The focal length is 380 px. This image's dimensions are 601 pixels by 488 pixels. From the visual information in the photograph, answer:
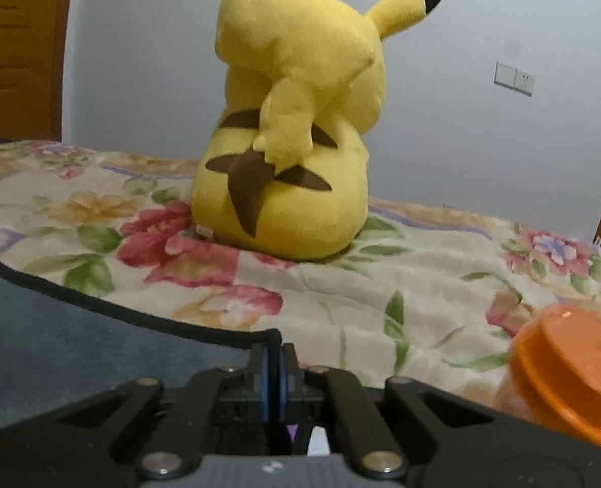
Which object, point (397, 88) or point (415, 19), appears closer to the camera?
point (415, 19)

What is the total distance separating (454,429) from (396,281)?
0.40m

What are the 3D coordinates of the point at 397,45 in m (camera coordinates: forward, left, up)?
(1.225, -0.366, 0.735)

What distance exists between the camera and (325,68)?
0.37 metres

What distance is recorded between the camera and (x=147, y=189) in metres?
0.62

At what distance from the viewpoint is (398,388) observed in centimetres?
8.3

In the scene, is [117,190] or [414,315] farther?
[117,190]

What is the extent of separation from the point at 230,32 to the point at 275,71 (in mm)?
80

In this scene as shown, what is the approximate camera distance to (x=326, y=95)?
15.17 inches

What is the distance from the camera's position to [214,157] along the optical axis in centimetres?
45.2

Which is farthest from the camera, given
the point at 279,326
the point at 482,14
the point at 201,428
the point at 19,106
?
the point at 19,106

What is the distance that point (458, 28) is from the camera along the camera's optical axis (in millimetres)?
1151

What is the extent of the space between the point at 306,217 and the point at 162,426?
380mm

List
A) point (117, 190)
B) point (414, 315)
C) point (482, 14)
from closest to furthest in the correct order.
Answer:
point (414, 315) → point (117, 190) → point (482, 14)

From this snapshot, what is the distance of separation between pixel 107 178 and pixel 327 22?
49.8cm

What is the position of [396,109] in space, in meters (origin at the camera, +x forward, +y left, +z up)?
(1.318, -0.364, 0.506)

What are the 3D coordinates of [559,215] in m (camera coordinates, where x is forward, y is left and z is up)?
(1.324, -1.102, 0.134)

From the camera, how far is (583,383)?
96 millimetres

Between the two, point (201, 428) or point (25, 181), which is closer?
point (201, 428)

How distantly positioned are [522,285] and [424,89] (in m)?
1.00

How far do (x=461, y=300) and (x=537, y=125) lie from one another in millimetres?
1197

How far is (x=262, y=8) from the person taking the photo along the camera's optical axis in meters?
0.36

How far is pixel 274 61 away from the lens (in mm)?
372
